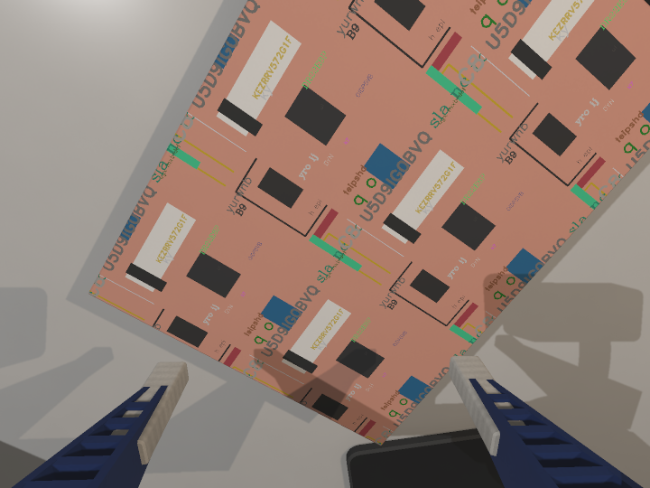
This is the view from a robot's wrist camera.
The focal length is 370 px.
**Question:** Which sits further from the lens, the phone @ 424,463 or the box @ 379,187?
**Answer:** For the box @ 379,187 versus the phone @ 424,463, the deeper object is the phone.

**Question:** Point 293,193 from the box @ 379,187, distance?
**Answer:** In the real scene, point 293,193 and the box @ 379,187 are separated by 33 millimetres, point to point.

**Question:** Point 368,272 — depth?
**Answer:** The camera sees point 368,272 at a depth of 155 millimetres.

